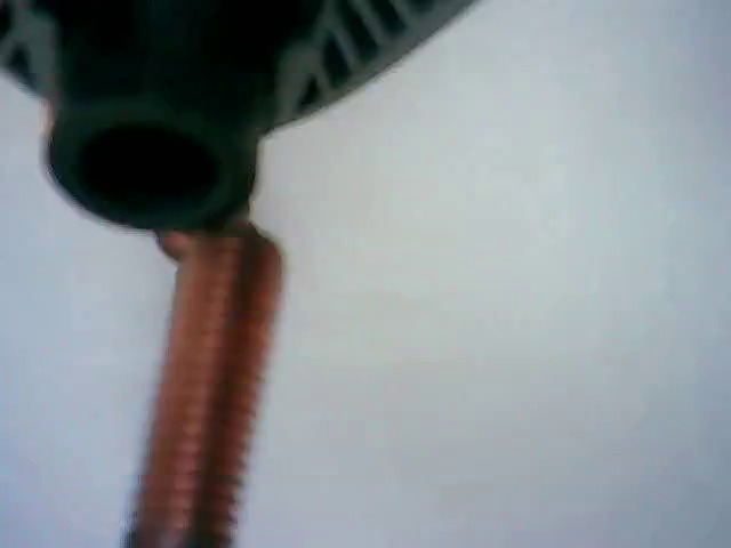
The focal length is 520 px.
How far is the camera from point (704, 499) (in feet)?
0.761

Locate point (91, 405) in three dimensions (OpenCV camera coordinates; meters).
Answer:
(-0.109, 0.057, 0.213)

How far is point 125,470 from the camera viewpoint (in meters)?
0.200

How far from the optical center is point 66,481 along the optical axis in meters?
0.196

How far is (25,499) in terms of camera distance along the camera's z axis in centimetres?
19.0

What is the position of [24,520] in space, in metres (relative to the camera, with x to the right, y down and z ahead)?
(-0.120, 0.092, 0.186)

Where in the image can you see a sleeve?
[150, 166]

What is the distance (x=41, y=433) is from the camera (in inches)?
8.02

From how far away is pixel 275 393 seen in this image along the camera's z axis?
0.761 feet

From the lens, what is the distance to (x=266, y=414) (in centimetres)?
22.6

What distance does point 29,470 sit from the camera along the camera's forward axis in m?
0.195
